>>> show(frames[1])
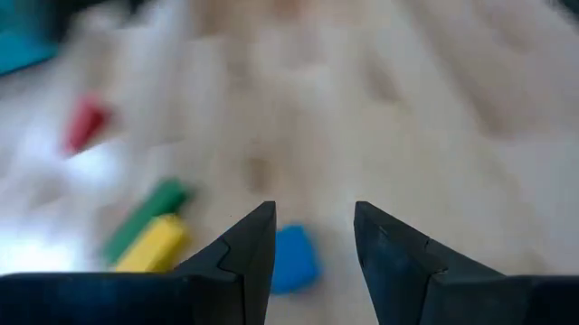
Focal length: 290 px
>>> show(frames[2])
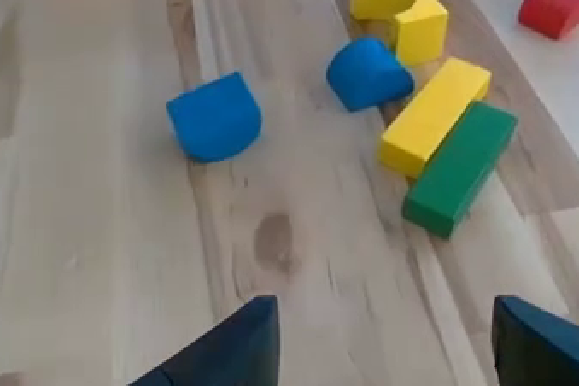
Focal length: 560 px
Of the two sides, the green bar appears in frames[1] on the left.
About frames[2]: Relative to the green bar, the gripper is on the left.
